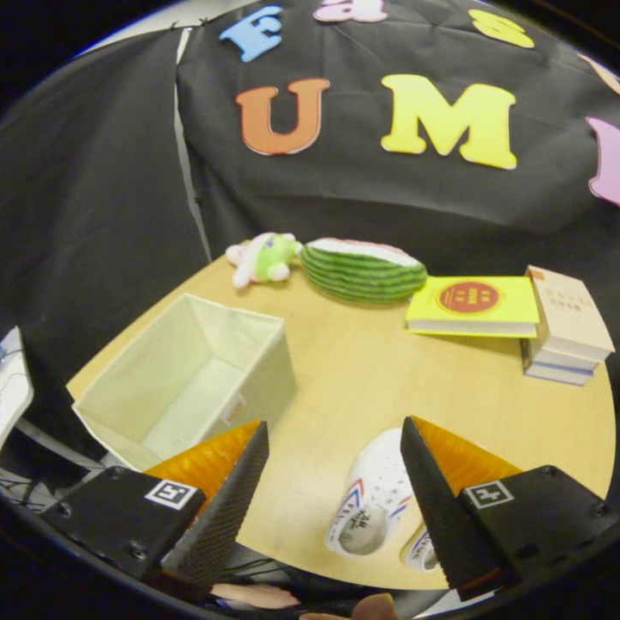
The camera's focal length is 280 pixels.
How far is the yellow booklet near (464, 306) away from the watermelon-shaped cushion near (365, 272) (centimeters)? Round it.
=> 21 centimeters
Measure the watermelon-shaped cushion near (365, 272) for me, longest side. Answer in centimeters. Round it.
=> 28 centimeters
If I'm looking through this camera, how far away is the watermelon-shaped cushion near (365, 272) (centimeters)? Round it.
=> 55 centimeters
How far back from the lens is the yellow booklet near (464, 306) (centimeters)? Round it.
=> 51 centimeters
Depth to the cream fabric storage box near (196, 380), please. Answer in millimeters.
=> 445 millimeters
